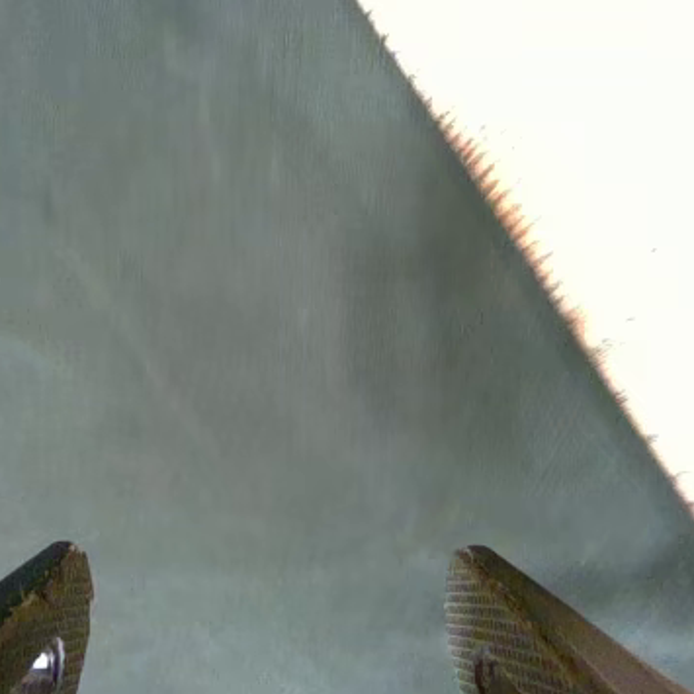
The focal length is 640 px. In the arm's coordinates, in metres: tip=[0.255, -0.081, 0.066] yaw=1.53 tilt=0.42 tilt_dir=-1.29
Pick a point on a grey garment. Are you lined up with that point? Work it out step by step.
Grey garment: at (130, 315)
Going straight down, the gripper lands at: (390, 337)
Gap right in the image ≈ -0.077 m
Gap up in the image ≈ -0.012 m, ignoring height (the point only appears above the landing spot because of the viewpoint)
Image right, in the arm's axes = (cos(yaw), sin(yaw)) = (cos(1.53), sin(1.53)) = (0.041, 0.999)
Image up, in the arm's axes = (-sin(yaw), cos(yaw)) = (-0.999, 0.041)
Move = gap right · image right + gap up · image up = -0.077 · (0.041, 0.999) + (-0.012) · (-0.999, 0.041) = (0.009, -0.077) m
New position = tip + move = (0.255, -0.081) + (0.009, -0.077) = (0.264, -0.158) m
Length of the move = √(0.009² + (-0.077)²) = 0.078 m
Lined up (within 0.02 m)? 0.078 ≥ 0.02, so no
